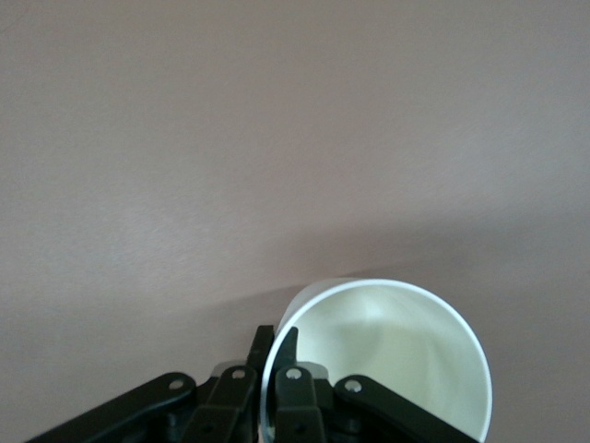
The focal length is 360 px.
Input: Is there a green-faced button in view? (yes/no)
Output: No
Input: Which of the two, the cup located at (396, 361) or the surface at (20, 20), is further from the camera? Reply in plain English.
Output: The surface at (20, 20) is the more distant one.
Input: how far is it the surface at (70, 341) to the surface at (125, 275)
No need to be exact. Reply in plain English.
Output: Roughly 5 centimetres.
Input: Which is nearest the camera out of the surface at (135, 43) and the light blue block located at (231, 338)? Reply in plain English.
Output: I can't see the light blue block here.
